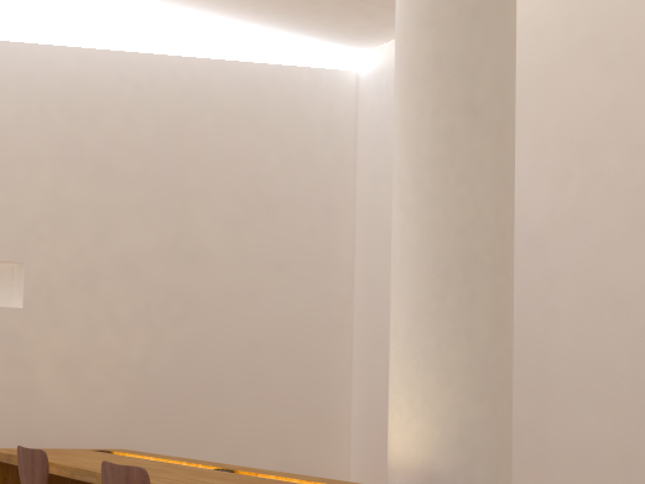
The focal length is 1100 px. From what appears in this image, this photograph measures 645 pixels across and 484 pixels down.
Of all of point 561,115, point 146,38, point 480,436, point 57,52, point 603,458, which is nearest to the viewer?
point 480,436

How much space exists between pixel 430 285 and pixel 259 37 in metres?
3.84

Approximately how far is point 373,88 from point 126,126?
171 cm

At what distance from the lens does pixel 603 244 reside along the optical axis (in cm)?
545

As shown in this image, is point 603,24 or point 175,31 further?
point 175,31

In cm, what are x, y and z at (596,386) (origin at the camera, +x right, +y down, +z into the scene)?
(132, 70, 539)

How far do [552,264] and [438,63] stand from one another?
2171 mm

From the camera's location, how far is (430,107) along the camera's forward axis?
383 cm

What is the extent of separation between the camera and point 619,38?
18.1ft

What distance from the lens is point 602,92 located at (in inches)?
219

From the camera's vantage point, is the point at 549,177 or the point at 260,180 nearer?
the point at 549,177

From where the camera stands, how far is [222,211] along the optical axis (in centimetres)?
687

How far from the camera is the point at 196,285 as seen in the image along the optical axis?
672 centimetres

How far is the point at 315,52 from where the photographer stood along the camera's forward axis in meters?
7.50

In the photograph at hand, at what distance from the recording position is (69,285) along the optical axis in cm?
630

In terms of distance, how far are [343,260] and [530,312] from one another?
1.76 m

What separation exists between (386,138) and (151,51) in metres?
1.59

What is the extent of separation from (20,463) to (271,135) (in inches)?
137

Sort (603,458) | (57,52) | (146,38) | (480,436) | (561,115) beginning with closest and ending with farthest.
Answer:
1. (480,436)
2. (603,458)
3. (561,115)
4. (57,52)
5. (146,38)

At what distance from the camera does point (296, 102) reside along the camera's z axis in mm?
7250

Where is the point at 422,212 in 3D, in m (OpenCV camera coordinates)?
(0.34, -0.10, 3.79)

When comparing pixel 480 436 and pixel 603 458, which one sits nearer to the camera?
pixel 480 436

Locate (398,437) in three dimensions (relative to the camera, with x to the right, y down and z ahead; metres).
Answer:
(0.26, 0.67, 3.75)
